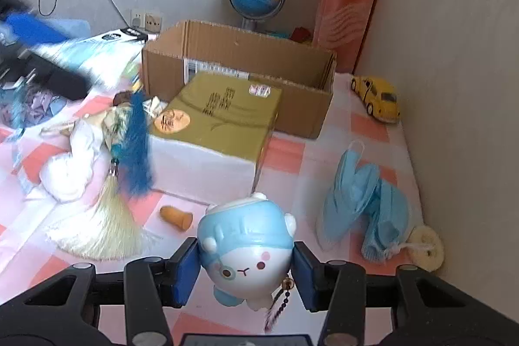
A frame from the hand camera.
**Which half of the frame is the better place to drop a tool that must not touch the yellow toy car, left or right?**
Left.

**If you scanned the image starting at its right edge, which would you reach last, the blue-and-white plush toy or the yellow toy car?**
The blue-and-white plush toy.

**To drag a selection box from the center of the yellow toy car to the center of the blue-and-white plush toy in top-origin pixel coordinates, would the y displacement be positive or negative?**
Positive.

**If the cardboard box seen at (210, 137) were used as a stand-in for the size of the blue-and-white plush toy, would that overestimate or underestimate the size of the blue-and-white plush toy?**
Overestimate.

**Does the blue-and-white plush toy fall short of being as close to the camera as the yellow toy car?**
No.

